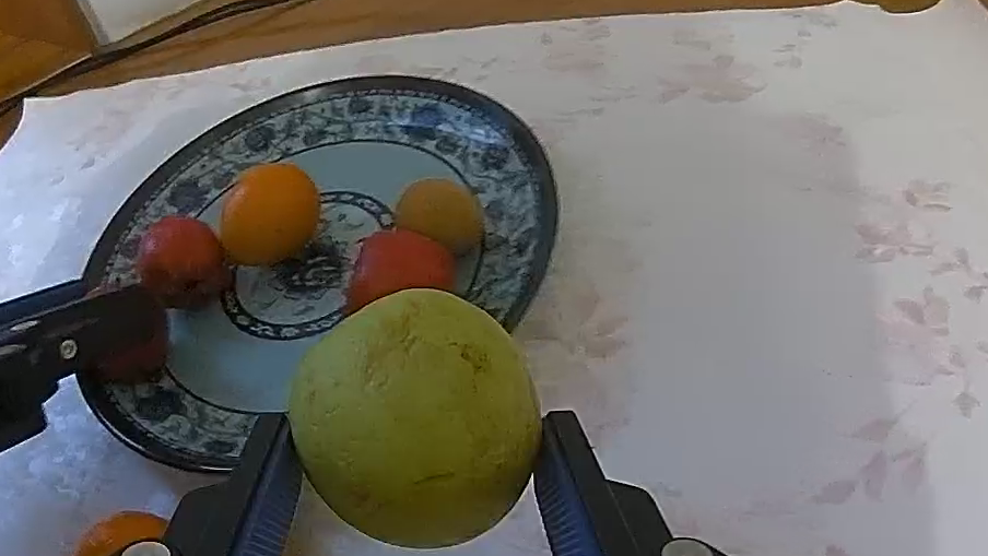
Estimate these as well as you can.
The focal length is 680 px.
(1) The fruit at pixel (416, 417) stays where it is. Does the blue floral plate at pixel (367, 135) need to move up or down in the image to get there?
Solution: down
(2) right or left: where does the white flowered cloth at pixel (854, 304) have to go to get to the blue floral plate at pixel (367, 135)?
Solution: left
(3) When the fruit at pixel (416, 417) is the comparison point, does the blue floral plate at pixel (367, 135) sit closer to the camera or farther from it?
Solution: farther
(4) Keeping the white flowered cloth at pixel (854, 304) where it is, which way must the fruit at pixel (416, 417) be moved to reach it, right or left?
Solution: right
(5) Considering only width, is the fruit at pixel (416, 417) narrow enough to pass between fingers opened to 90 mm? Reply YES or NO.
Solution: YES
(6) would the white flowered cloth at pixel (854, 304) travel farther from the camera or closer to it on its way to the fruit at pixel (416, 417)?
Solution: closer
